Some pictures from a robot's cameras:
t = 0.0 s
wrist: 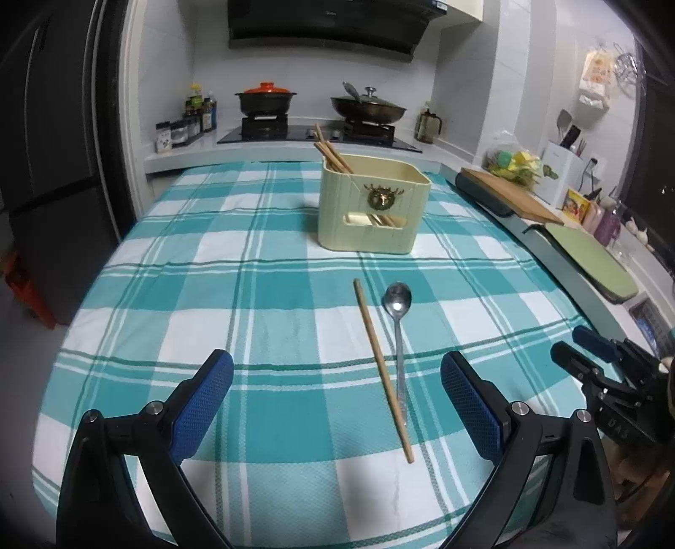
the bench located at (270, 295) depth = 31.2 cm
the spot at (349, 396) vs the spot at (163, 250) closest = The spot at (349, 396)
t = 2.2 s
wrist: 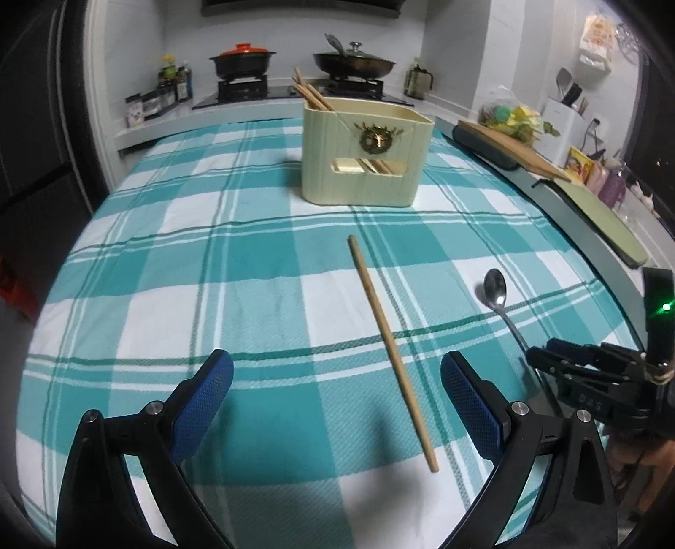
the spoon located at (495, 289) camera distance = 22.6 cm
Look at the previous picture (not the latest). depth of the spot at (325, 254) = 39.1 cm
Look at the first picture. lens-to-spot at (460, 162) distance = 88.7 cm
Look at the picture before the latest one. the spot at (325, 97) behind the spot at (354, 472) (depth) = 90.5 cm
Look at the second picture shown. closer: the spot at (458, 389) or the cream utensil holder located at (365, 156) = The spot at (458, 389)
